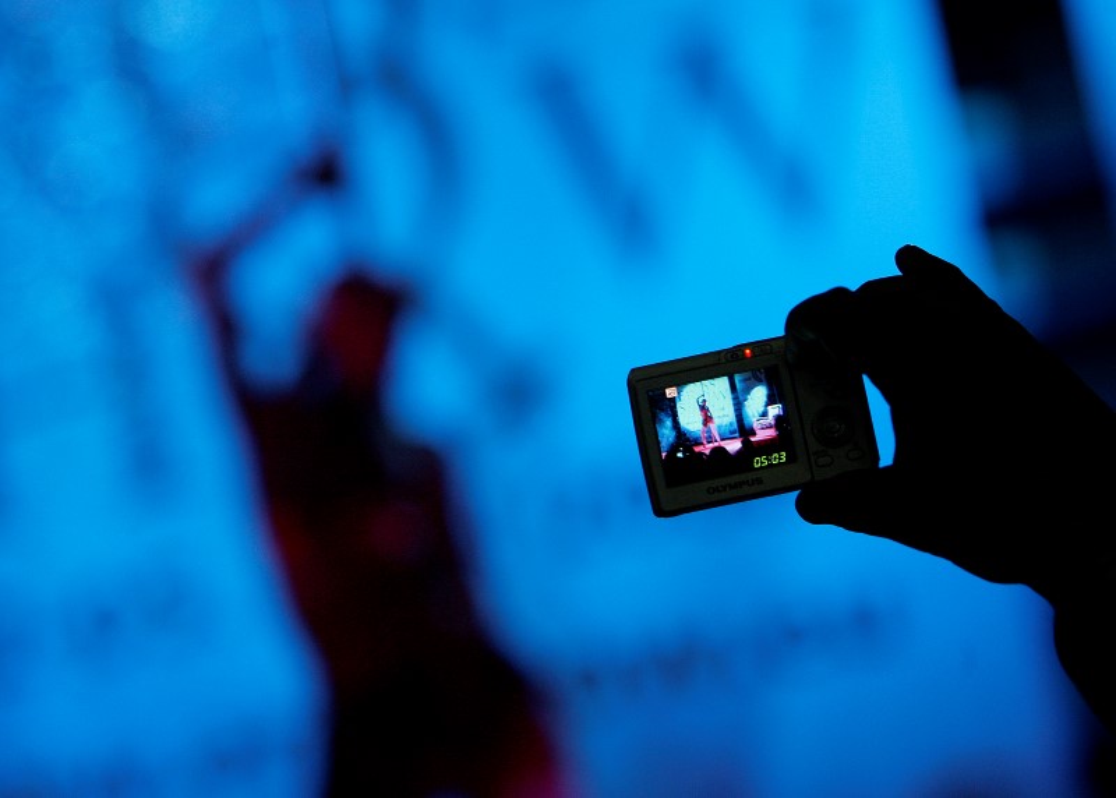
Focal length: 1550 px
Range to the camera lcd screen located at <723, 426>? 58.6 cm from the camera.
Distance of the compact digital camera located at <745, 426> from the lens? Roughly 58.5 cm.
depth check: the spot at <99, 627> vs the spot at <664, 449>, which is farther Looks like the spot at <99, 627>.
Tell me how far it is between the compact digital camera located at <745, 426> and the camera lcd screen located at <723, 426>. Around 0.8 cm.
